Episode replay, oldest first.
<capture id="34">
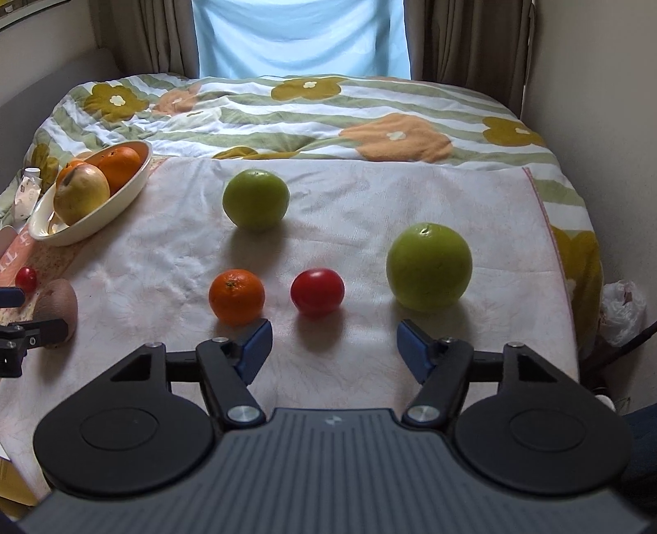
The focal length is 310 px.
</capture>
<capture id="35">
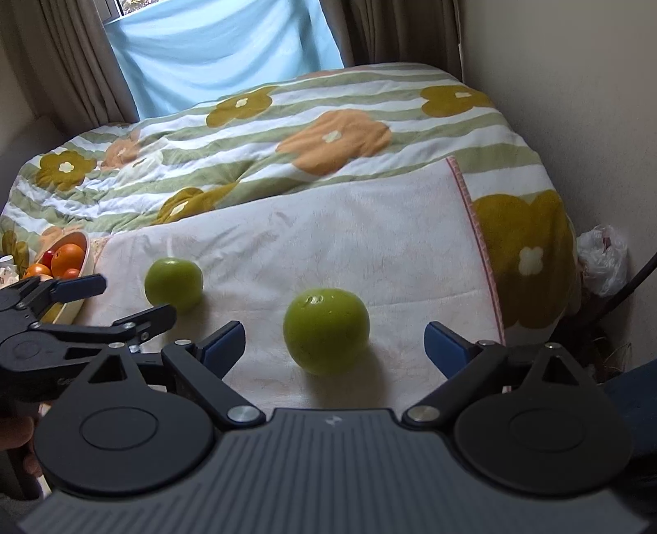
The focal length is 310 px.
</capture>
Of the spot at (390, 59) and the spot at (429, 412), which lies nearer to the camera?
The nearer to the camera, of the spot at (390, 59) and the spot at (429, 412), is the spot at (429, 412).

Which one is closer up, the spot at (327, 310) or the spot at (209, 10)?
Between the spot at (327, 310) and the spot at (209, 10), the lens is nearest to the spot at (327, 310).

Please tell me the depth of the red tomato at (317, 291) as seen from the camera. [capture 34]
Measured from the camera, the red tomato at (317, 291) is 18 centimeters away.

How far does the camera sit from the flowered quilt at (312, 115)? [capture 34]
The distance between the camera and the flowered quilt at (312, 115) comes out to 84 centimeters.

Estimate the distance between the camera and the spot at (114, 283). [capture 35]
The estimated depth of the spot at (114, 283) from the camera is 29 centimeters.

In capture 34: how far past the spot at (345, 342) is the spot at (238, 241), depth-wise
How much farther the spot at (238, 241) is than the spot at (345, 342) from the camera: 6 centimeters.

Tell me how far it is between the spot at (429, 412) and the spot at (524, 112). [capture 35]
The estimated distance from the spot at (524, 112) to the spot at (429, 412) is 100 centimeters.

